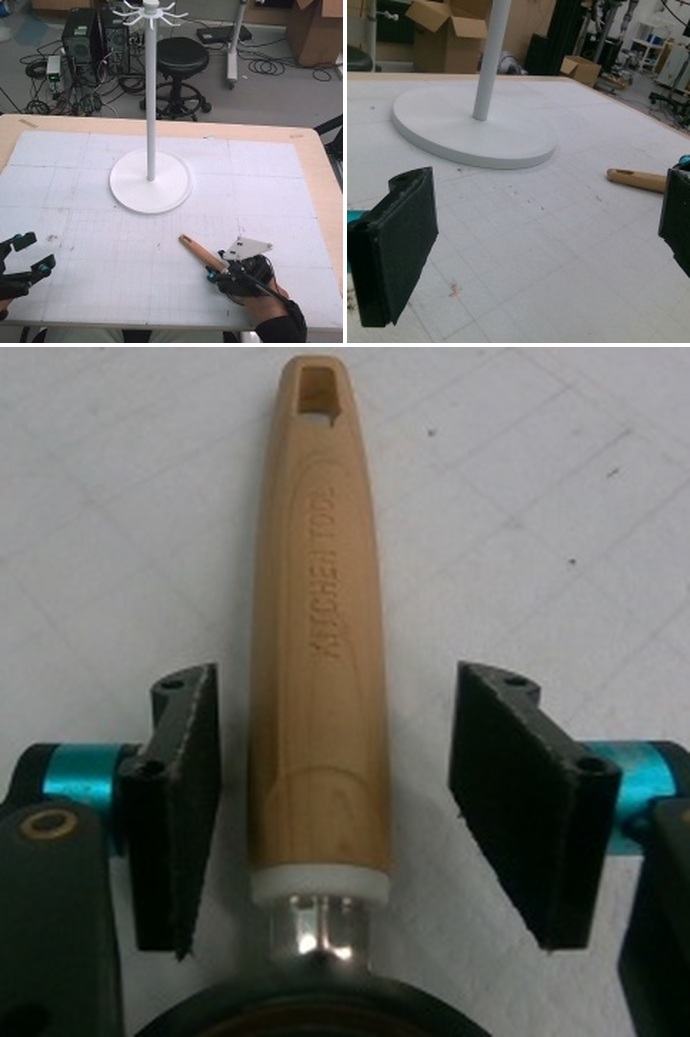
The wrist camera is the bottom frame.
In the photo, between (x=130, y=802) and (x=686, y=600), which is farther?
(x=686, y=600)

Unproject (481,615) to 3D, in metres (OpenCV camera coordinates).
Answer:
(0.028, -0.016, 0.133)

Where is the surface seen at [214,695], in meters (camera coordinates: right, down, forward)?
(-0.019, 0.001, 0.091)

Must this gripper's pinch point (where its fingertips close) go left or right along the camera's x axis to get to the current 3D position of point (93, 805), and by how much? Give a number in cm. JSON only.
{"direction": "left", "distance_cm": 2.5}

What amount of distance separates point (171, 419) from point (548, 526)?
0.091 metres

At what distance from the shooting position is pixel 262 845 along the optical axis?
0.089 m

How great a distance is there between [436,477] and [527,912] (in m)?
0.103

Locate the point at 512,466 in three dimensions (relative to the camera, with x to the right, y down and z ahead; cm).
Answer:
(4.0, -5.4, 15.5)

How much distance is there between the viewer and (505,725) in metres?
0.083

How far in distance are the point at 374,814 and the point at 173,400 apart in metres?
0.113

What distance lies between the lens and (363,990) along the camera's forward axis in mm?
69

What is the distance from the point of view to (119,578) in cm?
12.3

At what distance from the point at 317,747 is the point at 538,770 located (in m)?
0.034

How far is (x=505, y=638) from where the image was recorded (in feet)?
0.431

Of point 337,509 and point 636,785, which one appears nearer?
point 636,785

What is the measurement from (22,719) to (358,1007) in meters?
0.077

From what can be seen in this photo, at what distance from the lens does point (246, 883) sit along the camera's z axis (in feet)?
0.337

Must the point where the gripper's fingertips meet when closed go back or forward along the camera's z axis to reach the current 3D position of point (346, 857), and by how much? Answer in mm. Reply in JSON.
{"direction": "back", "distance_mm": 23}

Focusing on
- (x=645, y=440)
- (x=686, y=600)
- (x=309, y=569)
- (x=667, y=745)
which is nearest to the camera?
(x=667, y=745)

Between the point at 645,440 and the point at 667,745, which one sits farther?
the point at 645,440

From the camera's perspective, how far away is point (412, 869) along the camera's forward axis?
0.107 m

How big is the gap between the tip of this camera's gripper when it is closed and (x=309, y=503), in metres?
0.043

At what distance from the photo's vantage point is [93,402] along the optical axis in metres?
0.143

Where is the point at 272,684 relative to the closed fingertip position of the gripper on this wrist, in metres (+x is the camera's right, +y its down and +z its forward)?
(-0.007, -0.008, -0.013)

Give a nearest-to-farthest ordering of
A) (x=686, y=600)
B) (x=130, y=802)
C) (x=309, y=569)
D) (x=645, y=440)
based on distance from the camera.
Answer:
(x=130, y=802), (x=309, y=569), (x=686, y=600), (x=645, y=440)

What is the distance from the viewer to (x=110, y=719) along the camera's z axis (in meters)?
0.110
